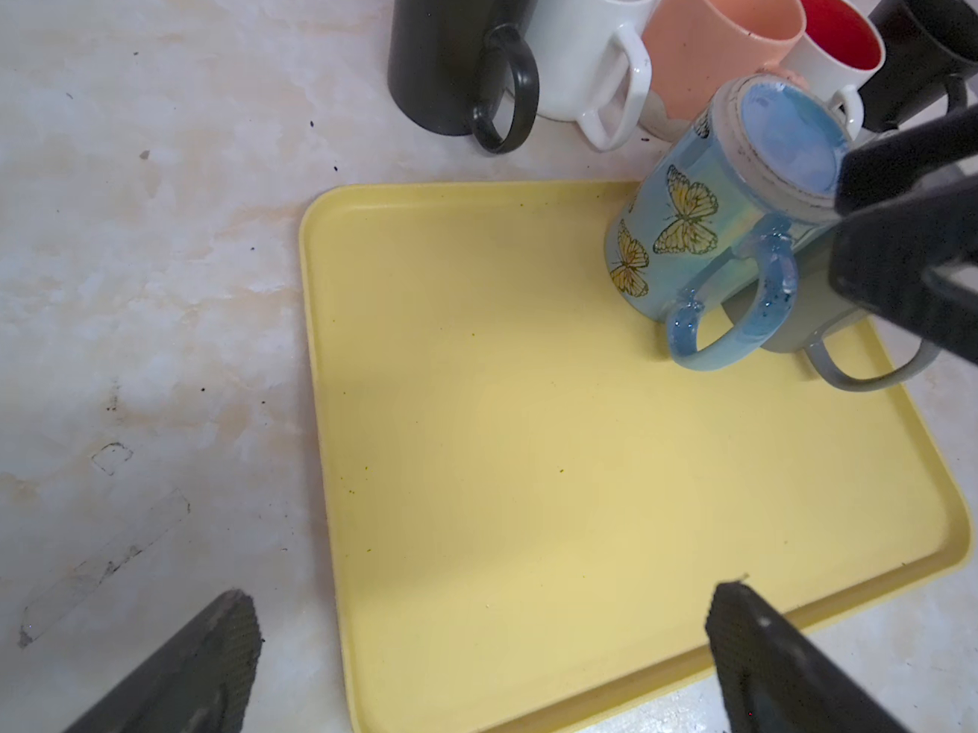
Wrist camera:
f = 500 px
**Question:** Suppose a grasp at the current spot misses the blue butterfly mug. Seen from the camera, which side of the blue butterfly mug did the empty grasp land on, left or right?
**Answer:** left

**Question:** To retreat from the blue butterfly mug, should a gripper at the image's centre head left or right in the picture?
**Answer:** left

